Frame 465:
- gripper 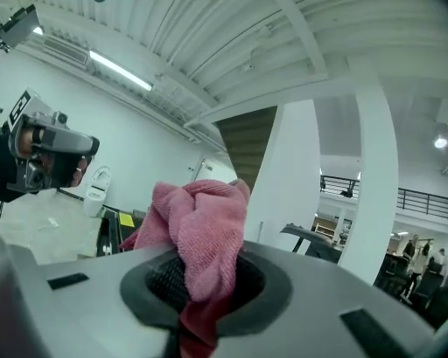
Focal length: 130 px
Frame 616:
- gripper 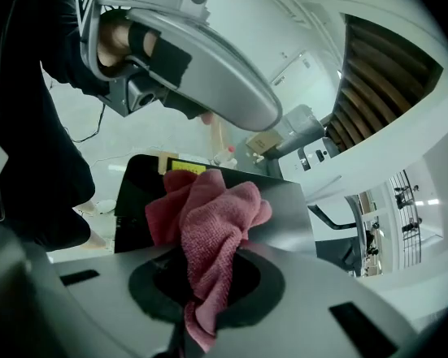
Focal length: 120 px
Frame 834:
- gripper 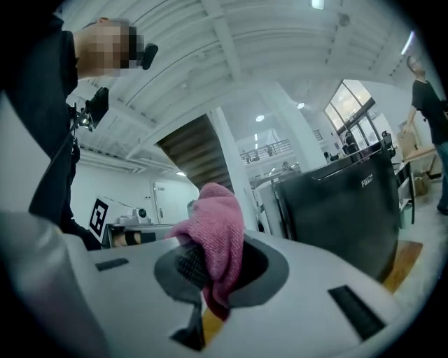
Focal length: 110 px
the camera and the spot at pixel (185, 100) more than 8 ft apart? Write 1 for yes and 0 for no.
0
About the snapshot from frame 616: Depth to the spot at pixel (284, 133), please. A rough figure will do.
7 ft
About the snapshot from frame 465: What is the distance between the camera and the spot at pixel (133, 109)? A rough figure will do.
8 ft
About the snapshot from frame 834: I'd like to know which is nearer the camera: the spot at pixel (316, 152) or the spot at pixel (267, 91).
the spot at pixel (316, 152)
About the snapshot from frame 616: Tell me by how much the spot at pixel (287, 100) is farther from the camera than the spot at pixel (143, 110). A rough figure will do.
5 ft
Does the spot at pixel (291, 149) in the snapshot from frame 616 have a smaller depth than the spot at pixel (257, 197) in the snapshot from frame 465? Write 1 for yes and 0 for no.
0
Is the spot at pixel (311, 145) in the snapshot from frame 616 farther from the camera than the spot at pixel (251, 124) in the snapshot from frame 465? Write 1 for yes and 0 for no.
0
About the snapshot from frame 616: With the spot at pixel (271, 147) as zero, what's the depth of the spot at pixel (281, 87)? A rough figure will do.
2 ft
